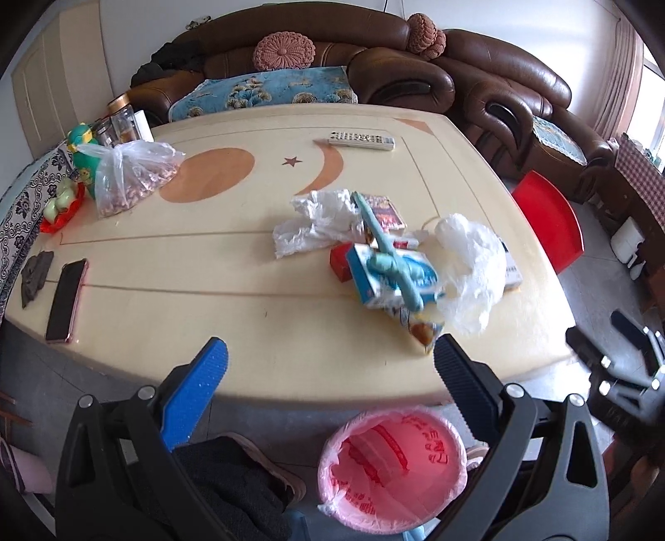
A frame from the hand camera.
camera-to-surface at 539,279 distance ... 31.4 centimeters.
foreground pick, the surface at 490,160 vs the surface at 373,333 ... The surface at 373,333.
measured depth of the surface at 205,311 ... 27.6 centimeters.
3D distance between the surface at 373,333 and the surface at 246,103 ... 117.4 centimeters.
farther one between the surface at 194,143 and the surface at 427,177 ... The surface at 194,143.
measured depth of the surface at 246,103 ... 96.4 centimeters.
